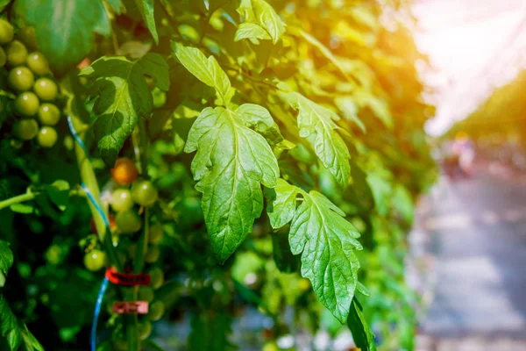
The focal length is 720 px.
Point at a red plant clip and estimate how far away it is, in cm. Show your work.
Location: (127, 277)
Endpoints: (106, 275), (149, 281)
Apparent size = sqrt((149 - 106)^2 + (281 - 275)^2) = 43 px
Physical size ≈ 4.1 cm
Distance from the camera = focal length * physical size / apparent size = 720 * 4.1 / 43 = 68.7 cm
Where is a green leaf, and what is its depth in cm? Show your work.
Location: (230, 175)
Endpoints: (224, 109), (233, 251)
Apparent size = sqrt((233 - 224)^2 + (251 - 109)^2) = 142 px
Physical size ≈ 11.3 cm
Distance from the camera = focal length * physical size / apparent size = 720 * 11.3 / 142 = 57.3 cm
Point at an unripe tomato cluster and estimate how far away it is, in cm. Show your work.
Location: (124, 232)
Endpoints: (124, 158), (142, 339)
Apparent size = sqrt((142 - 124)^2 + (339 - 158)^2) = 182 px
Physical size ≈ 17.7 cm
Distance from the camera = focal length * physical size / apparent size = 720 * 17.7 / 182 = 70.0 cm
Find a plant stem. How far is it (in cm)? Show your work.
Location: (95, 192)
Endpoints: (72, 117), (119, 271)
Apparent size = sqrt((119 - 72)^2 + (271 - 117)^2) = 161 px
Physical size ≈ 15.8 cm
Distance from the camera = focal length * physical size / apparent size = 720 * 15.8 / 161 = 70.7 cm
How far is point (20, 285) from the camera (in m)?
0.859
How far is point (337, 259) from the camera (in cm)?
59.1
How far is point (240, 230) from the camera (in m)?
0.566
